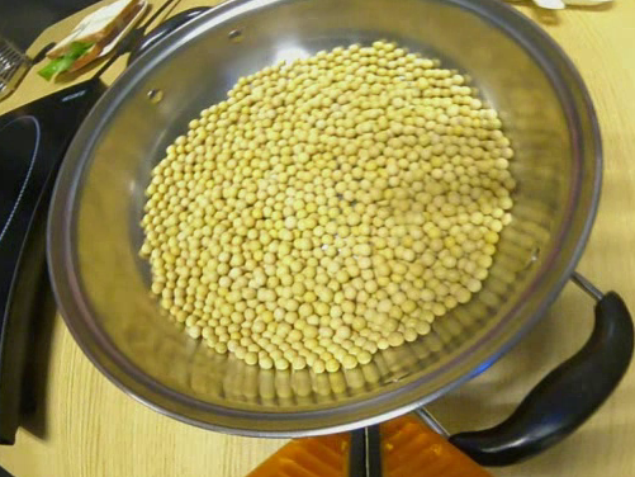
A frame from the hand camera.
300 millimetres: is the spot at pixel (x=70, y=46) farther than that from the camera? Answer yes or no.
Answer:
Yes
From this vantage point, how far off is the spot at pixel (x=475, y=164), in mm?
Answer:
The camera is separated from the spot at pixel (x=475, y=164) by 178 millimetres.
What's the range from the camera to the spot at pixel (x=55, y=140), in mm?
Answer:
The depth of the spot at pixel (x=55, y=140) is 289 millimetres.
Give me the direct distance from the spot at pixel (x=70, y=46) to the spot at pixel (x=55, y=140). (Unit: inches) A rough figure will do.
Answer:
From the spot at pixel (x=70, y=46) to the spot at pixel (x=55, y=140) it is 9 inches.
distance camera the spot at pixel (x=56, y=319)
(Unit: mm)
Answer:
From where the picture was taken, the spot at pixel (x=56, y=319) is about 269 millimetres away.
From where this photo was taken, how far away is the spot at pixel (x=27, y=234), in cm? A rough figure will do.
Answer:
The camera sees the spot at pixel (x=27, y=234) at a depth of 25 centimetres.
